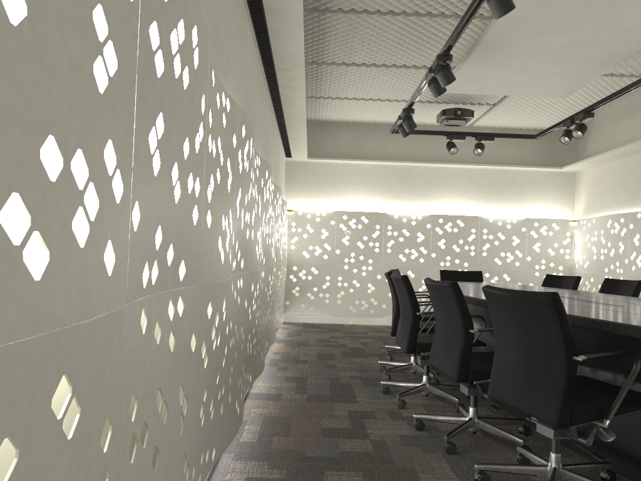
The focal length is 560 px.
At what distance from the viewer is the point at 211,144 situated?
160cm

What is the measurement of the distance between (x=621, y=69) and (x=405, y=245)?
10.1ft

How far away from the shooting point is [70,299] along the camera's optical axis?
64 cm

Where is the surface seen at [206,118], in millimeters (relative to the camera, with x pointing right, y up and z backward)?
(-307, 329, -1494)

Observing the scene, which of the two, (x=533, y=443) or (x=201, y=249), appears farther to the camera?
(x=533, y=443)

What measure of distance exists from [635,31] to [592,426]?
2263mm

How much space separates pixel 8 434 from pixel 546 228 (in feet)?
23.9

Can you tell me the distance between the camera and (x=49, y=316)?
1.92 feet

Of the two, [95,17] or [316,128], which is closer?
[95,17]

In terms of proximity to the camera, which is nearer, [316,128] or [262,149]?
[262,149]

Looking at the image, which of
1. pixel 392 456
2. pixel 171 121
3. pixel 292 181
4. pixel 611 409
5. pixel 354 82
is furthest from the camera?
pixel 292 181

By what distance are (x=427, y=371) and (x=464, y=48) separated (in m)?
2.51

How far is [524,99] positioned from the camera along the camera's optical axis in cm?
561

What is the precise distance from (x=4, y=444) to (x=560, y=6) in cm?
304

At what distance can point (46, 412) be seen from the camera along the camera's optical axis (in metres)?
0.59

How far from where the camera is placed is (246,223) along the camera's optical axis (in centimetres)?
257

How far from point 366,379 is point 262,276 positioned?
103 centimetres

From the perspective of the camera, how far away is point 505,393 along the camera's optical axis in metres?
2.10

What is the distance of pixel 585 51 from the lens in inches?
134

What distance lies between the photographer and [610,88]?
5153 mm

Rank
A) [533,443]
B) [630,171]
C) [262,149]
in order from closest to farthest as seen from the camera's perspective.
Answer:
[533,443]
[262,149]
[630,171]

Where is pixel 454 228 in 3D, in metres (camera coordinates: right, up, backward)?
(1.67, 0.15, -6.89)

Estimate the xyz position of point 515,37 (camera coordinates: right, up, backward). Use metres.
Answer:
(1.13, 1.18, -3.23)
